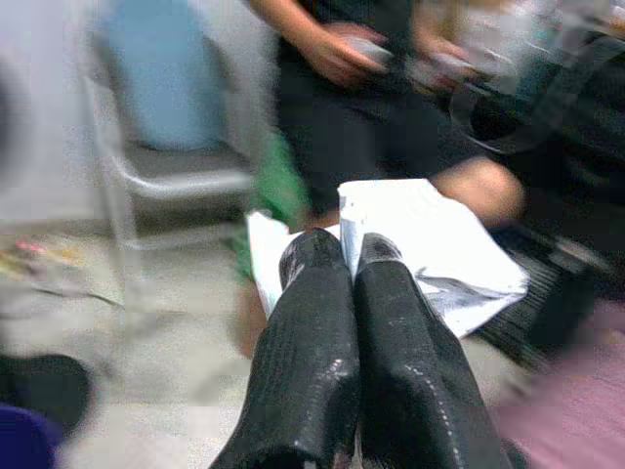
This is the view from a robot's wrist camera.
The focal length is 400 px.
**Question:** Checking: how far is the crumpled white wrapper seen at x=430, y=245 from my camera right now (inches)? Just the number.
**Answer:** 4.6

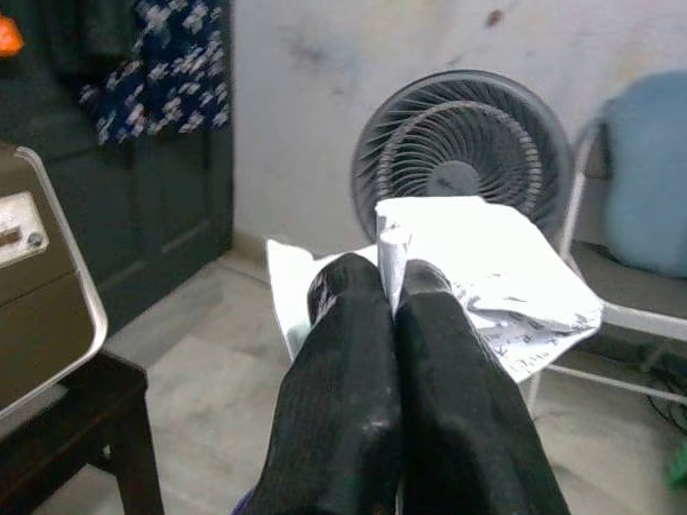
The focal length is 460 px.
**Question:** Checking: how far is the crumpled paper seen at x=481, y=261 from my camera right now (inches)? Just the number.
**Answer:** 4.7

